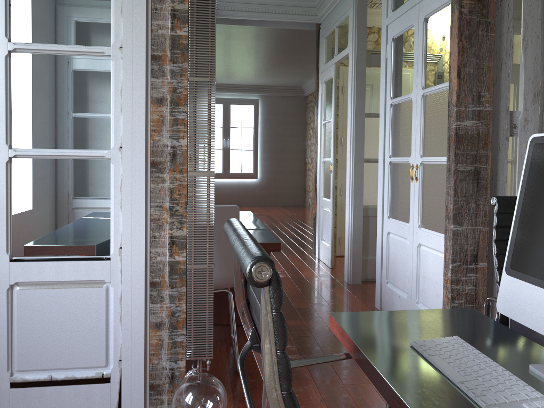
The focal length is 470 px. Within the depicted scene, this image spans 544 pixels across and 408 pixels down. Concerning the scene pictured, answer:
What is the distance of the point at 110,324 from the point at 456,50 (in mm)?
1922

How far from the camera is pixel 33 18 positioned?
1.89 metres

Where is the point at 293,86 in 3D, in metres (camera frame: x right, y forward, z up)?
(0.52, 11.54, 2.92)

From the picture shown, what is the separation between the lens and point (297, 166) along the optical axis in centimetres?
1193

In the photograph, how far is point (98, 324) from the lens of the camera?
204cm

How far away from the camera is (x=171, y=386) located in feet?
6.82

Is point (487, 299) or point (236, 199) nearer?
point (487, 299)

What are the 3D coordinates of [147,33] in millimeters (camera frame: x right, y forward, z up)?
(-524, 1950, 718)

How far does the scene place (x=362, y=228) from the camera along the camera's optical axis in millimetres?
4556

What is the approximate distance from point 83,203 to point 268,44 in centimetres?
603

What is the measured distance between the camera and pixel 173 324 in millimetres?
2054

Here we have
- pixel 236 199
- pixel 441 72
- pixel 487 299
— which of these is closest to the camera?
pixel 487 299

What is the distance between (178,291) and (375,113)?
305 centimetres

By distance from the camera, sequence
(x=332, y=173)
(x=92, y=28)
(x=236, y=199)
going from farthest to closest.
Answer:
(x=236, y=199)
(x=332, y=173)
(x=92, y=28)

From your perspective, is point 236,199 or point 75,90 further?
point 236,199

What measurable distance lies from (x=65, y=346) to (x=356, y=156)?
3048 millimetres

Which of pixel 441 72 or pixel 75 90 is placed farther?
pixel 441 72

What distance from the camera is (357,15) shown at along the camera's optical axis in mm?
4244

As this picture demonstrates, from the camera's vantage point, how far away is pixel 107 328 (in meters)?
2.05

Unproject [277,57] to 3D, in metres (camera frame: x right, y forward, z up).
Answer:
(0.10, 8.33, 2.63)

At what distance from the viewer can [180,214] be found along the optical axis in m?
2.02

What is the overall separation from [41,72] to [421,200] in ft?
7.45

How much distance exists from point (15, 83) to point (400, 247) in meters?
2.56
